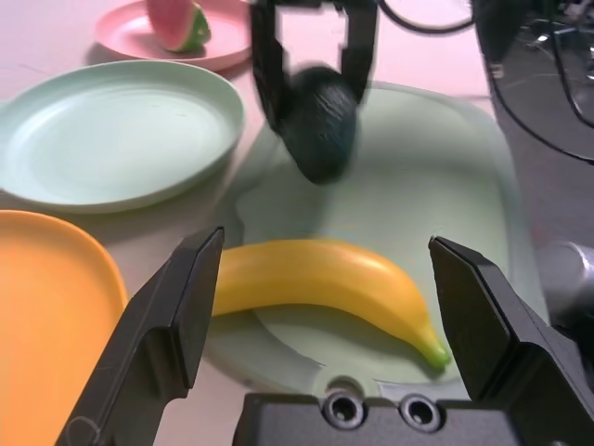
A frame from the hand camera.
What depth would a depth sensor at the camera report for the point at (420, 431) in metres? -> 0.057 metres
For the point at (34, 141) and the watermelon located at (178, 24), which is farther from the camera? -> The watermelon located at (178, 24)
Find which of the point at (329, 360) and the point at (515, 253) lies farther from the camera. -> The point at (515, 253)
Find the distance between the point at (560, 161) and the watermelon located at (178, 24). Give it in metres. -> 1.846 metres
Find which of the point at (32, 321) and the point at (342, 24) lies farther from the camera. -> The point at (342, 24)
Please tell me the depth of the point at (560, 161) as seen from the camera. Give it in metres. -> 1.653 metres
